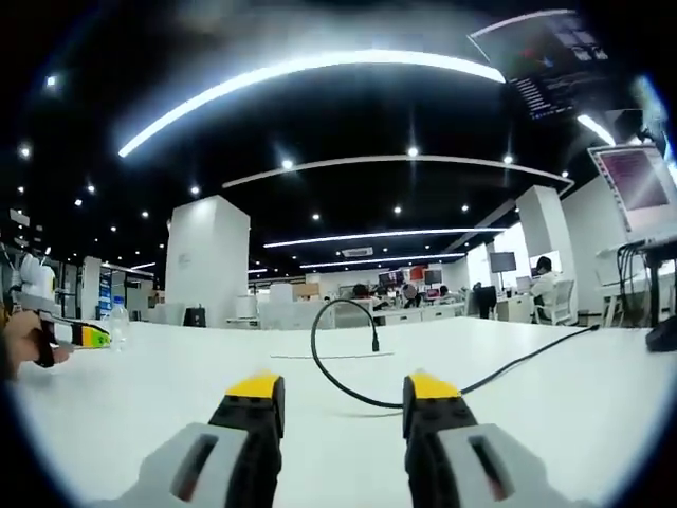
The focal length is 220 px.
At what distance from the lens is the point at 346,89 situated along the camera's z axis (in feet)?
5.632

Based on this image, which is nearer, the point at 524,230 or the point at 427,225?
the point at 524,230

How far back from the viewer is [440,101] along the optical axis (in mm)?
1748

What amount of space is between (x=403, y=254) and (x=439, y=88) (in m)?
3.925

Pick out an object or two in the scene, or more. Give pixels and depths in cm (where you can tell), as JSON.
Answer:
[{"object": "white desk", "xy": [550, 402]}, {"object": "thin flat port strip", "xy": [345, 357], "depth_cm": 47.8}, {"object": "black data cable", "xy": [336, 383]}]

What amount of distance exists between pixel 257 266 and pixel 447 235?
4696 mm

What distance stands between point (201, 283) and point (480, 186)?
485.4 cm

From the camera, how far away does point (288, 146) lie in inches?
99.30

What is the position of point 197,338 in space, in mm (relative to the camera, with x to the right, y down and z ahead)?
(-589, 286, 737)

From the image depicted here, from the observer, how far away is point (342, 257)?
5.108m

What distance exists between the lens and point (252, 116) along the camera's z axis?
1.927 meters

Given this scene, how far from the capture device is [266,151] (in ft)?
8.352

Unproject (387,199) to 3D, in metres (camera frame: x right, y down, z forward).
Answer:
(0.854, -1.285, 4.005)

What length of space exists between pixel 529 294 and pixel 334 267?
401.5 cm

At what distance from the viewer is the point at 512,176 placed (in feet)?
9.407

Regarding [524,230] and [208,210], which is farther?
[524,230]

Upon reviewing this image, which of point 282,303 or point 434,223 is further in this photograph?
point 434,223

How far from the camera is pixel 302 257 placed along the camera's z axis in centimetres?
510.3
